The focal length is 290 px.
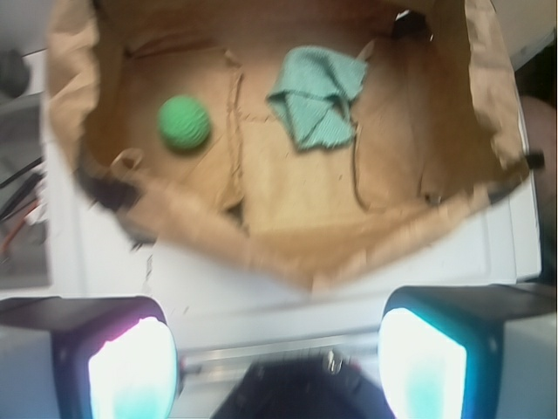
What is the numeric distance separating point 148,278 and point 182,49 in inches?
7.59

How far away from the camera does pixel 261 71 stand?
0.24 metres

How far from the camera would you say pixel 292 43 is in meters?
0.23

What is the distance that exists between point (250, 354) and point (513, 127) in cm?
22.9

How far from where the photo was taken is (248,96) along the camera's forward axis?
0.777 feet

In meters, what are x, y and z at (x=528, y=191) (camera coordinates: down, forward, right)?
(-0.020, 0.244, 0.243)

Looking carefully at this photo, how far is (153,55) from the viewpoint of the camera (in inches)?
9.21

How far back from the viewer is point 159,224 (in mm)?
119

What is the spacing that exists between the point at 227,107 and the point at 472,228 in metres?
0.23

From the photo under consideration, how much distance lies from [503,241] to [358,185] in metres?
0.14

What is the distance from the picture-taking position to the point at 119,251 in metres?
0.24

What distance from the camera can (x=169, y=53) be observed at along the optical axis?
0.23 m

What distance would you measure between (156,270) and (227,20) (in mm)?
205

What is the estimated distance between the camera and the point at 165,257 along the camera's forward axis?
0.785ft

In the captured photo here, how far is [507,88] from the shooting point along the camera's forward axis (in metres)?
0.13

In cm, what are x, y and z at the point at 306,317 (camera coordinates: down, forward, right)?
(8.4, 23.1, 3.4)

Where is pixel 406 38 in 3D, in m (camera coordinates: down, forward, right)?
(-0.142, 0.223, 0.115)

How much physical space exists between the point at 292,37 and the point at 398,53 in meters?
0.09
